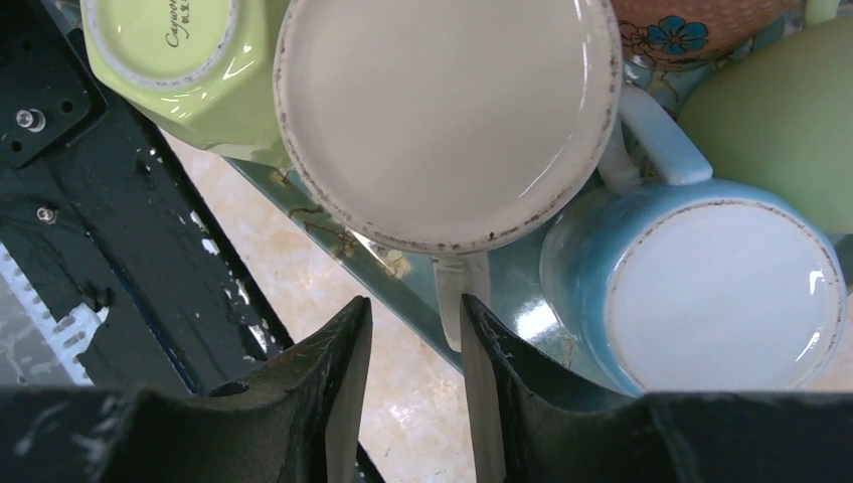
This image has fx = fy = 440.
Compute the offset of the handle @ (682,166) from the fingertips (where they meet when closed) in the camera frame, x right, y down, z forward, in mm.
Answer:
(88, -46, -6)
